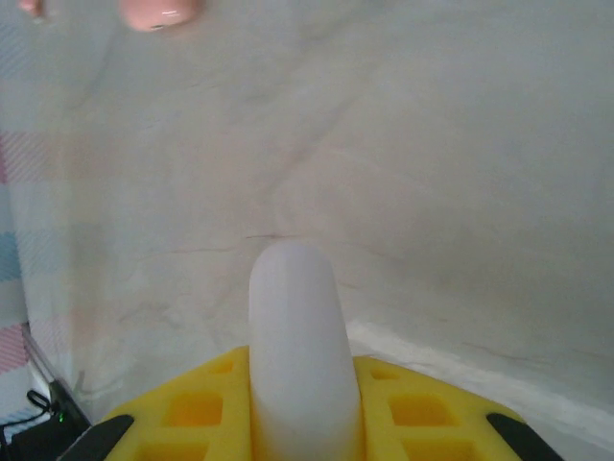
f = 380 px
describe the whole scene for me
a yellow gripper with a smooth white rounded object between its fingers is over a pale, marbled-looking surface. part of a shiny pink object shows at the top, and there's a pastel checked pattern along the left edge. in the lower left there's a black device with a small green light and a dark cable.
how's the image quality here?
it's fairly dim and a bit soft, with muted colours.
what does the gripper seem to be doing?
it seems to be holding a smooth white rounded object between its yellow fingers.
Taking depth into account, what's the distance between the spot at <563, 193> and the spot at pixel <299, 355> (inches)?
~3.0 inches
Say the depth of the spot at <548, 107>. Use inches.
~3.6 inches
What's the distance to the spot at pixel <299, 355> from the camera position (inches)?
~2.7 inches
